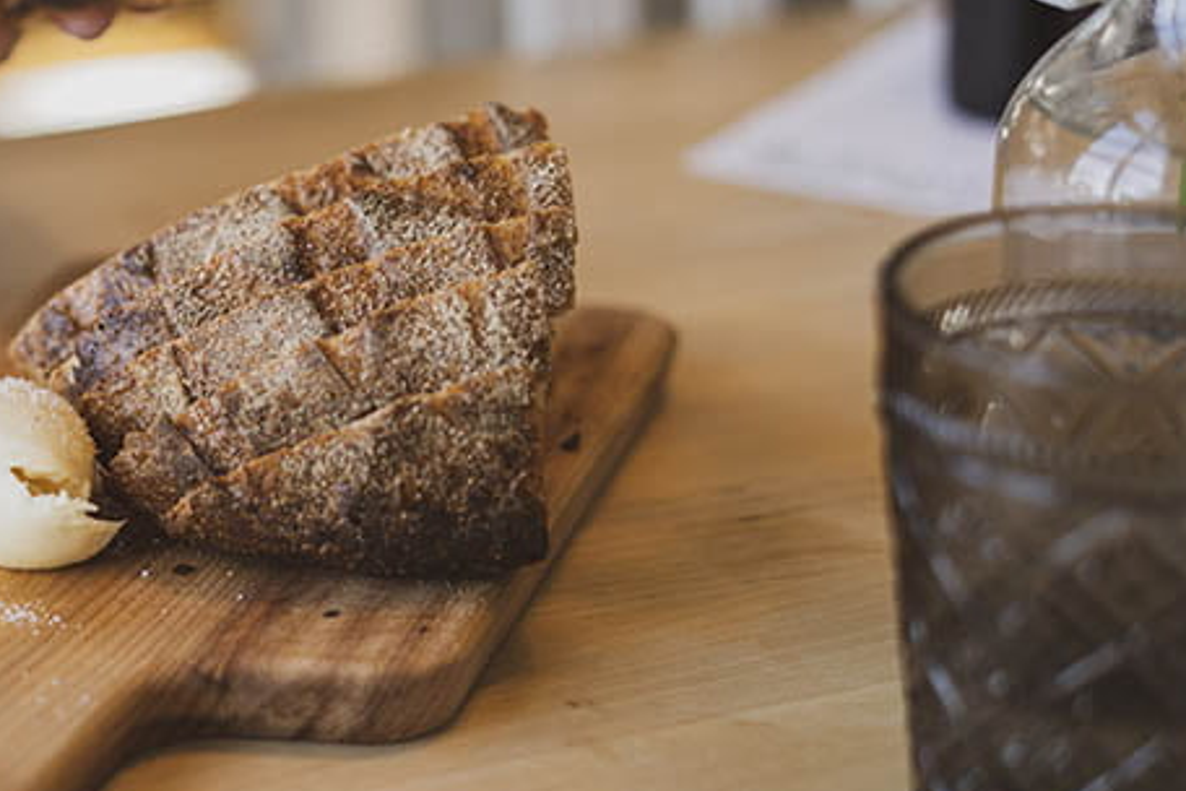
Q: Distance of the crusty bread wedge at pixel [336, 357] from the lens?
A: 61.5 cm from the camera.
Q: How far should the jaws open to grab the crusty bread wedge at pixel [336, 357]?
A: I'd put it at 9.8 cm.
